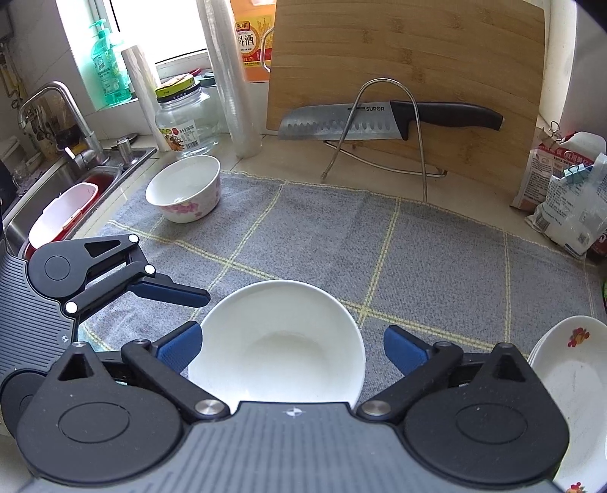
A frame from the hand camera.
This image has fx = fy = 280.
Operator: For the spot at pixel (447, 369) and the spot at pixel (275, 339), which is farther from the camera? Use a full sentence.
Robot: Comparing the spot at pixel (275, 339) and the spot at pixel (447, 369), the more distant object is the spot at pixel (275, 339).
Operator: I want the one farther from the camera, the spot at pixel (332, 285) or the spot at pixel (288, 83). Use a full sentence.
Robot: Looking at the spot at pixel (332, 285) and the spot at pixel (288, 83), the one further back is the spot at pixel (288, 83).
Operator: What is the true 3D distance from the spot at pixel (421, 202) to the spot at pixel (288, 83)? Use a full sentence.
Robot: The distance separating the spot at pixel (421, 202) and the spot at pixel (288, 83) is roughly 23.7 centimetres.
Operator: please estimate depth for the spot at pixel (421, 202)
Use a full sentence.
Robot: From the viewpoint of this photo, the spot at pixel (421, 202) is 32.3 centimetres away.
Operator: Please report the distance between the lens and the spot at pixel (312, 317). Use a full sentence.
Robot: From the lens, the spot at pixel (312, 317) is about 16.1 centimetres away.
Operator: At what distance from the camera does the spot at pixel (109, 314) appear? Tell me briefly.
Robot: The depth of the spot at pixel (109, 314) is 27.7 centimetres.
